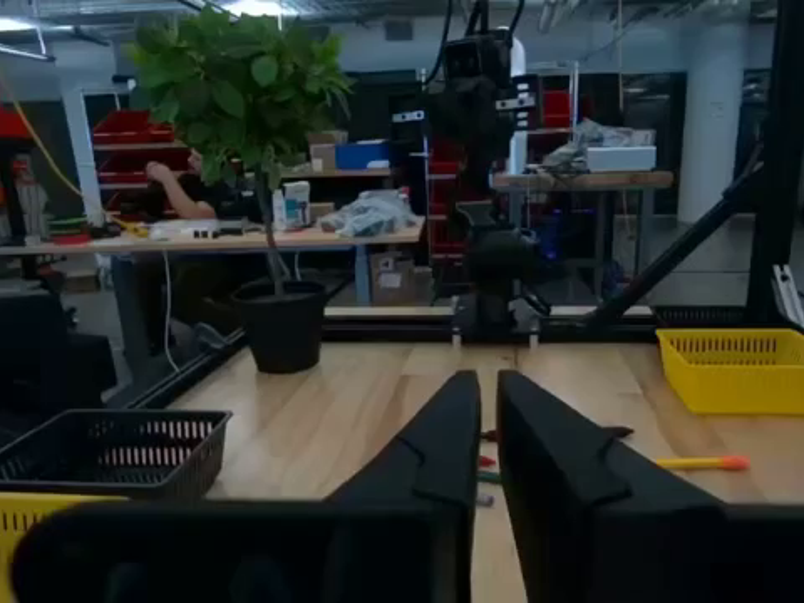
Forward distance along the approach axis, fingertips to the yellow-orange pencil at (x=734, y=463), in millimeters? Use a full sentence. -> Looking down the gripper's axis, the fingertips are behind the yellow-orange pencil at (x=734, y=463) by 282 mm.
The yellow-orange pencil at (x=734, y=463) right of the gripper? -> yes
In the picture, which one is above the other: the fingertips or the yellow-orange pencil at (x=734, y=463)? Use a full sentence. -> In the picture, the fingertips are above the yellow-orange pencil at (x=734, y=463).
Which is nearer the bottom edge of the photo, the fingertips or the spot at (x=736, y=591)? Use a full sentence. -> The spot at (x=736, y=591) is closer to the bottom edge than the fingertips.
